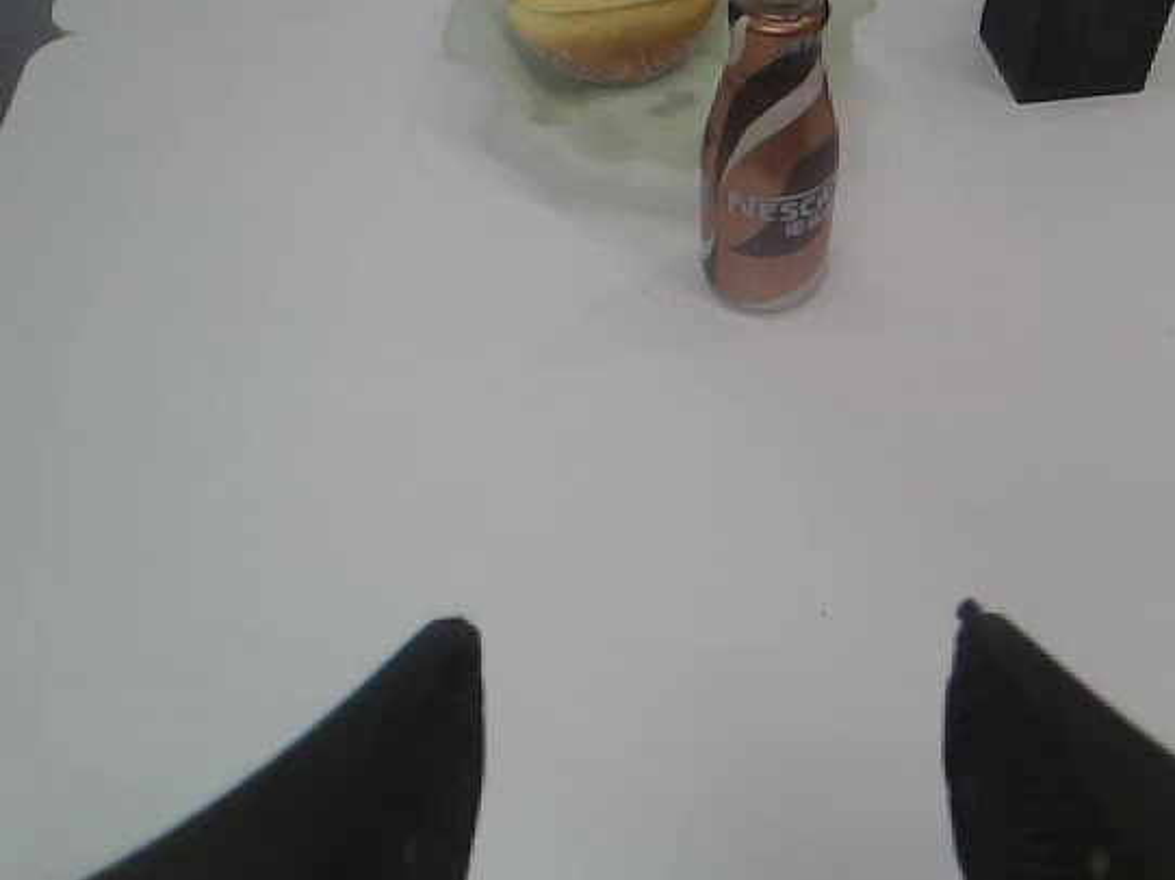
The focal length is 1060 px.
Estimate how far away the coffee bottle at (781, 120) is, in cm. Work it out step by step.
Actual size ≈ 5.1 cm
Opposite edges: (707, 120), (835, 120)
Size in the image = 835 − 707 = 128 px
Distance = focal length × actual size ÷ size in the image = 1060 × 5.1 ÷ 128 = 42.2 cm
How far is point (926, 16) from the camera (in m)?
0.637
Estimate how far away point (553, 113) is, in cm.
57.6
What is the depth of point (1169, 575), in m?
0.397
